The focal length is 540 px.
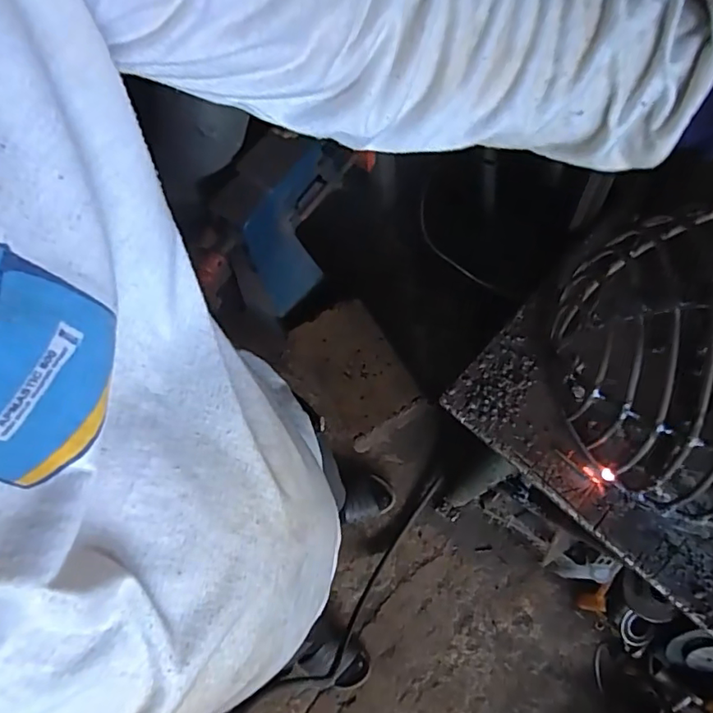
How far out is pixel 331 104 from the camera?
29.2 centimetres

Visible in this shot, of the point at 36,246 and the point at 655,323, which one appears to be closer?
the point at 36,246

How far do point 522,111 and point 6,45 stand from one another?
224mm

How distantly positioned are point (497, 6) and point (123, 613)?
0.314 m

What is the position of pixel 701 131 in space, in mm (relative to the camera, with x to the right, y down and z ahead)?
(187, -119, 287)

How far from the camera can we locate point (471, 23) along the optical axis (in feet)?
0.864

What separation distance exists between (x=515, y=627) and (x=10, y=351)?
1.198 m

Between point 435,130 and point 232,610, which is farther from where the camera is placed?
point 435,130

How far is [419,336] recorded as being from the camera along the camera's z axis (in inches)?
51.04

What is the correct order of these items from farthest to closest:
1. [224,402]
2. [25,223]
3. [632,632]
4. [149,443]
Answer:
[632,632]
[224,402]
[149,443]
[25,223]

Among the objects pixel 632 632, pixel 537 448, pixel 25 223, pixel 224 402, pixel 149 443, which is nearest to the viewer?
pixel 25 223

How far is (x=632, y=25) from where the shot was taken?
0.259 metres

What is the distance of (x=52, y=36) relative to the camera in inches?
6.92

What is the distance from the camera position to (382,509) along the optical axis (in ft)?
3.905

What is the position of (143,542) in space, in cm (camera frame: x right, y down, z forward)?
(-9.3, 8.5, 24.0)

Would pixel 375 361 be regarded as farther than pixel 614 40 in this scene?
Yes

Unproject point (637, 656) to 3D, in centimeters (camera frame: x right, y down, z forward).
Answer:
(59.4, 63.7, 101.5)

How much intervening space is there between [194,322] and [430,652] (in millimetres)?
1083

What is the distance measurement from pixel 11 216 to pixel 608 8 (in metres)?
0.263

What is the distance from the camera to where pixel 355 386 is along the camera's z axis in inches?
46.59

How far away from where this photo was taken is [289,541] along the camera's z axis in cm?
29.9

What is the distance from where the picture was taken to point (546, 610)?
1.106 meters

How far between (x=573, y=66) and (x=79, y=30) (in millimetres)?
210
